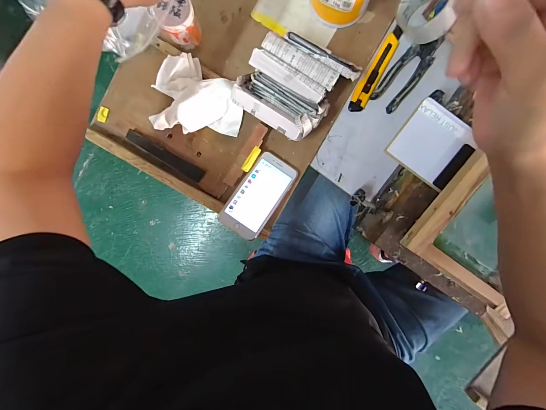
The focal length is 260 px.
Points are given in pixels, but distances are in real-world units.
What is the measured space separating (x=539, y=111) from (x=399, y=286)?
48.6 cm

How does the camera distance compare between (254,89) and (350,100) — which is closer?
(254,89)

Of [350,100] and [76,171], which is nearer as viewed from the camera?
[350,100]

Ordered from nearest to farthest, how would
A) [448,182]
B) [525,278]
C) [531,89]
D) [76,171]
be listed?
[531,89]
[525,278]
[448,182]
[76,171]

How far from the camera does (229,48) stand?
482 millimetres

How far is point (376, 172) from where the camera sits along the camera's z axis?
1.653 ft

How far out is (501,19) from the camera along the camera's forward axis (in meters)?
0.159

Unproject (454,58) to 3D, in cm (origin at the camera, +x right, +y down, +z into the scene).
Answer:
(13.7, -11.1, 19.5)

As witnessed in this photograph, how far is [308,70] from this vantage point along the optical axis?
1.345ft

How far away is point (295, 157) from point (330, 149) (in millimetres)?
71

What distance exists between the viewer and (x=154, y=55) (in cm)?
46.3

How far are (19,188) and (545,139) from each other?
1.397 feet

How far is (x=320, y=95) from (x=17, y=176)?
1.272ft

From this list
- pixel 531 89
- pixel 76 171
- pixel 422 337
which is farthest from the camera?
pixel 76 171

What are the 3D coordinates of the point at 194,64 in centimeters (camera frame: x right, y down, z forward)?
(-13.7, -24.5, 45.4)

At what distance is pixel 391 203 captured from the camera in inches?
18.99

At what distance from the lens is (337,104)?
487 millimetres

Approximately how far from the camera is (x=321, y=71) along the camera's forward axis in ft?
1.335

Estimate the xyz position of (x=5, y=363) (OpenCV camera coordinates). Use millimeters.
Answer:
(-179, 106, 174)

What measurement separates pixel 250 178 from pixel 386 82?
0.984ft

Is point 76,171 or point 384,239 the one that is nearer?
point 384,239

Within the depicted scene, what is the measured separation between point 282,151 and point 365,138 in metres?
0.161

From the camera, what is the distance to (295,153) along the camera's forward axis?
0.493 m
